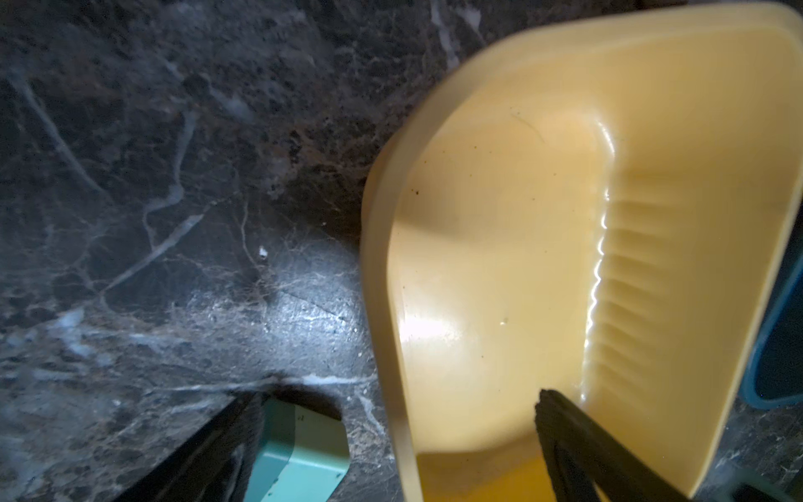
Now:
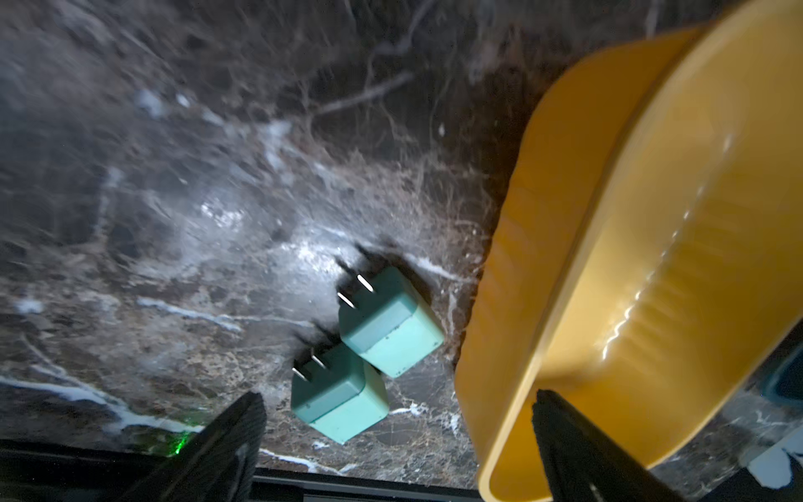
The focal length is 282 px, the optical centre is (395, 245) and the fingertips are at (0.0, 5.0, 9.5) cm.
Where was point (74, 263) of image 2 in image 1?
out of view
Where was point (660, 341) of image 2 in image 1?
[632, 363]
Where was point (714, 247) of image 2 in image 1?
[644, 251]
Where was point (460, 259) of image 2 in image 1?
[353, 361]
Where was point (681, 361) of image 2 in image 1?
[660, 384]
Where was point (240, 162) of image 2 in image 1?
[42, 364]
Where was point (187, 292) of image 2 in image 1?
out of view
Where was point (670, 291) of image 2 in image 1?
[621, 306]
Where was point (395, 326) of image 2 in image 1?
[274, 479]
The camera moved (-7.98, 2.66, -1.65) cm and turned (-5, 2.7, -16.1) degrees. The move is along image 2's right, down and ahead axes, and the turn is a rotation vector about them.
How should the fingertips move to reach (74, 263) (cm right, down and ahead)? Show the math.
In image 1: out of view, so can't triangulate
Depth by eye ≈ 12.0 cm
Right of the camera = (x − centre x) × depth ÷ focal length = (74 − 395) × 12.0 ÷ 282 = -13.7 cm
Down from the camera = (y − centre y) × depth ÷ focal length = (263 − 245) × 12.0 ÷ 282 = 0.8 cm
From the fingertips = (right, down, depth) − fingertips = (-13.7, 0.8, 12.0) − (0.0, 5.0, 9.5) = (-13.7, -4.2, 2.5) cm
Is that point where the fingertips would close? no
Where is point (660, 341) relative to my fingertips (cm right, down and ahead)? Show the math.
In image 1: (632, 363)
Lens distortion: small
Without the rotation = (632, 363) rotated by (5, -2.7, 16.1) degrees = (567, 386)
Parallax in x = 567 − 660 = -93 px
Pixels from centre = 567 − 395 = 172 px
Depth = (focal length × move right − pixels from centre × move ahead) ÷ parallax = (282 × (-7.98) − 172 × (-1.65)) ÷ (-93) = (-2250.36 − (-283.8)) ÷ (-93) = -1966.56 ÷ (-93) = 21.1 cm
Right of the camera ≈ 19.9 cm
Down from the camera ≈ 6.8 cm
From the fingertips = (right, down, depth) − fingertips = (19.9, 6.8, 21.1) − (0.0, 5.0, 9.5) = (19.9, 1.8, 11.6) cm
Is that point where the fingertips would close? no
